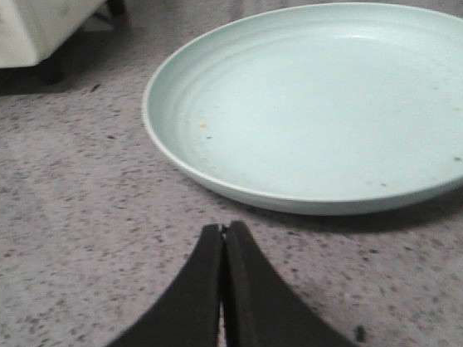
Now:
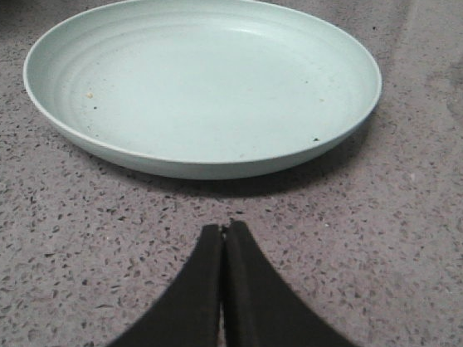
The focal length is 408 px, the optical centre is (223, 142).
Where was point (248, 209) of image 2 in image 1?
[384, 247]
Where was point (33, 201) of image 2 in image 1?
[160, 240]
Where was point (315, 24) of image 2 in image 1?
[440, 20]
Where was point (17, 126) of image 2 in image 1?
[140, 162]
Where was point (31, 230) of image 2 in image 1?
[161, 271]
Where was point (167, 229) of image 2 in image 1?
[294, 271]
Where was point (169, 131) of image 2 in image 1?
[284, 158]
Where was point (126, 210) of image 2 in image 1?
hidden
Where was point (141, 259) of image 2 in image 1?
hidden
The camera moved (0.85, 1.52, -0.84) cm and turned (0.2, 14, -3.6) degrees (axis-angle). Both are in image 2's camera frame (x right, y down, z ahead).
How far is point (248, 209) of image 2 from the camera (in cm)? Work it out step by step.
In image 1: (384, 247)
Lens distortion: small
With the camera's turn undone = (384, 247) rotated by (-0.2, -14, 3.6) degrees = (271, 248)
Disparity in y = 248 - 209 = 39 px
Pixels from centre = 248 - 142 = 106 px
Depth = (focal length * move down - pixels from centre * move ahead) / disparity = (408 * 1.52 - 106 * (-0.84)) / 39 = (620.16 - (-89.04)) / 39 = 709.2 / 39 = 18.2 cm
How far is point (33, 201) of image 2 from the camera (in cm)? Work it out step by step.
In image 1: (160, 240)
Lens distortion: small
With the camera's turn undone = (160, 240) rotated by (-0.2, -14, 3.6) degrees = (45, 241)
Disparity in y = 241 - 201 = 40 px
Pixels from centre = 241 - 142 = 99 px
Depth = (focal length * move down - pixels from centre * move ahead) / disparity = (408 * 1.52 - 99 * (-0.84)) / 40 = (620.16 - (-83.16)) / 40 = 703.32 / 40 = 17.6 cm
